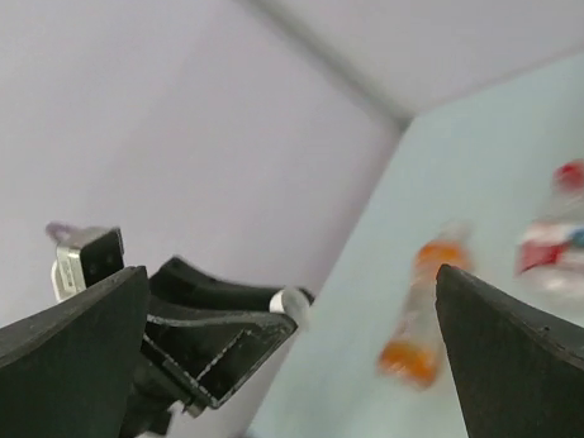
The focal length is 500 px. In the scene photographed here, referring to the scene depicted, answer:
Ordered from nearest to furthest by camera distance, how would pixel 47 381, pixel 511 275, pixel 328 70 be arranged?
pixel 47 381
pixel 511 275
pixel 328 70

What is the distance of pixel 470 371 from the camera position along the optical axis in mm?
120

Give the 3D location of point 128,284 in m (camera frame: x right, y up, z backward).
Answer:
(-0.044, -0.017, -0.133)

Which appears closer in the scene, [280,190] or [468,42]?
[468,42]

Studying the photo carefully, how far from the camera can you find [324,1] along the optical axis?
2.926 feet

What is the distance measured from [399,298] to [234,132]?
0.440m

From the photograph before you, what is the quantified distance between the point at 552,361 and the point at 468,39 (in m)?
0.824

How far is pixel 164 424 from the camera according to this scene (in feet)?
1.298

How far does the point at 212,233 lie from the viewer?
0.905 metres

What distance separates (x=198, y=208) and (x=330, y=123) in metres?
0.326

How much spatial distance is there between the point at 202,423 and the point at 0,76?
0.670m

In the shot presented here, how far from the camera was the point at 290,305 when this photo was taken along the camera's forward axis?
12.61 inches

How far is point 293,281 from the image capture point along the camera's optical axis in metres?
0.964

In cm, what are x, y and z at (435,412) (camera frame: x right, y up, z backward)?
(15.6, -21.1, -53.6)

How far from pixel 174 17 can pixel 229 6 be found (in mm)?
112

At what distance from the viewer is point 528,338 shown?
0.295 feet

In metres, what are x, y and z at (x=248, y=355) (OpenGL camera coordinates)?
(-0.029, -0.091, -0.332)

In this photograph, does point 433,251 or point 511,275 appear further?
point 433,251

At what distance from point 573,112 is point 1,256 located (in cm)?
84.5

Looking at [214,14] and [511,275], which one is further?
[214,14]

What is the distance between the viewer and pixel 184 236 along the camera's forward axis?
2.900 feet

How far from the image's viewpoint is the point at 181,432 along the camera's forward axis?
2.839 feet

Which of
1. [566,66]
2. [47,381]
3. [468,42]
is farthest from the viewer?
[468,42]
